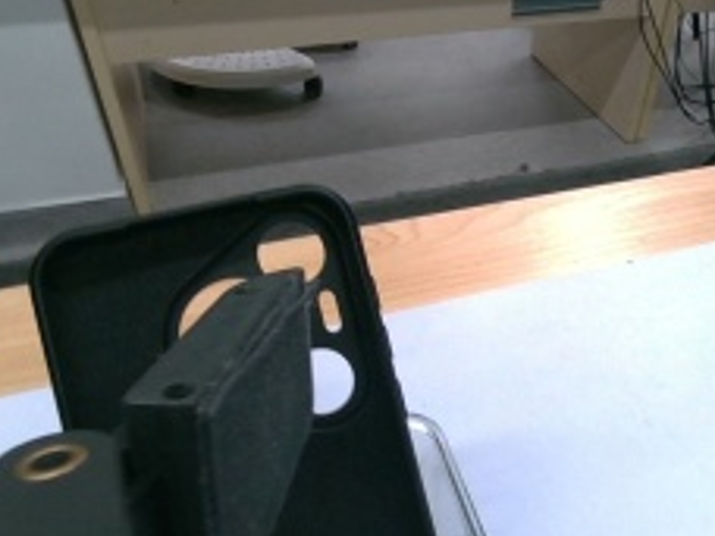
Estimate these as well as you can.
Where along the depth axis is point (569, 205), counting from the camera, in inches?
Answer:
~16.7 inches
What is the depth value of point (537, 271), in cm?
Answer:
~37.5 centimeters
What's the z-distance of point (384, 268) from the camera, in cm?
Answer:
~38.0 centimeters
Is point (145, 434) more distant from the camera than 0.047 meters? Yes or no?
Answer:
Yes
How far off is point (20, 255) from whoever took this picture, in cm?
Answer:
~140.3 centimeters
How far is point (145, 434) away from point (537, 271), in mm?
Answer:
~329 millimeters
